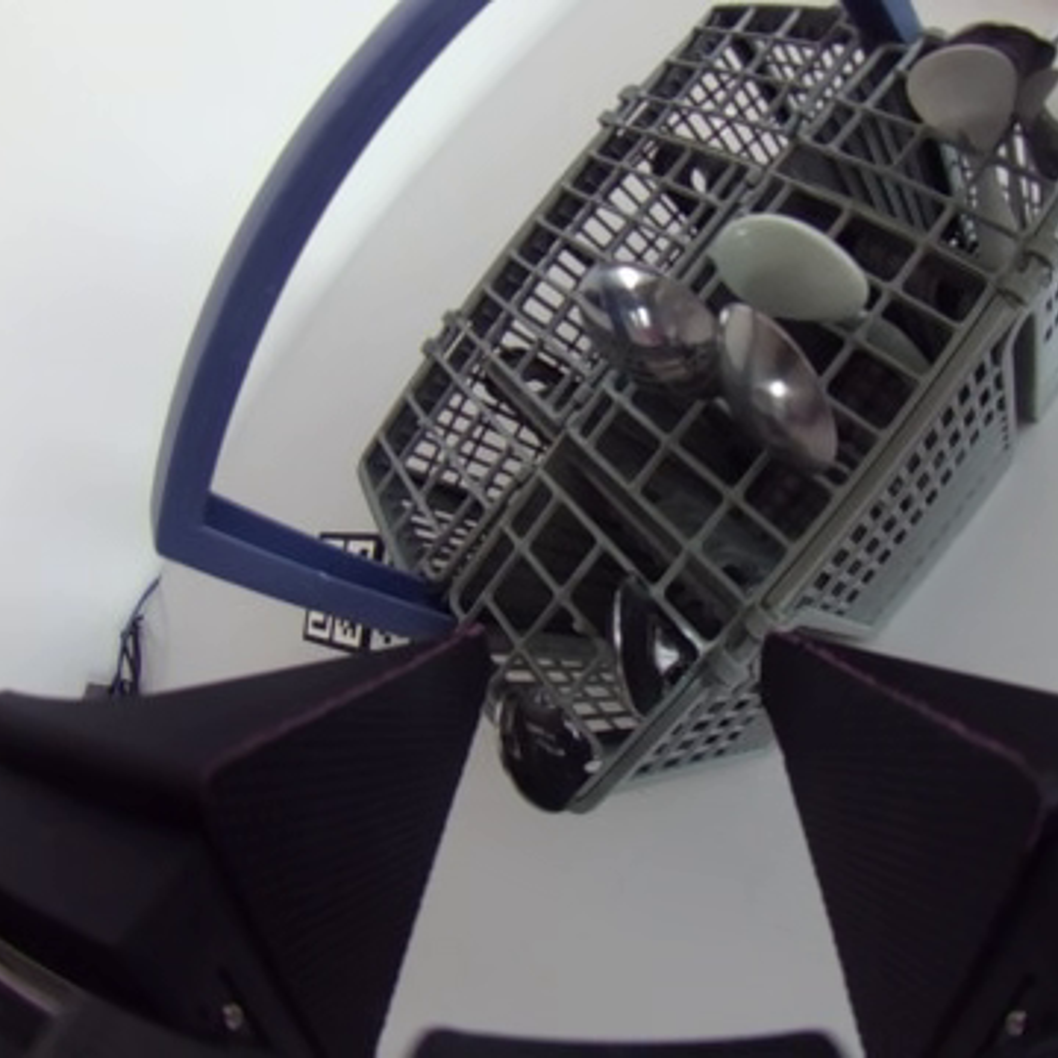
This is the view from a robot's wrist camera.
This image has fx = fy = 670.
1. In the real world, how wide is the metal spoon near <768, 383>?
16 millimetres wide.
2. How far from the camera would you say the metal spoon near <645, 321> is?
Looks like 131 millimetres.
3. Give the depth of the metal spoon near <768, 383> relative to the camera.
The metal spoon near <768, 383> sits about 111 millimetres away.
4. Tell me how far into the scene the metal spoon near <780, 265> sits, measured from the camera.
Depth: 102 millimetres.
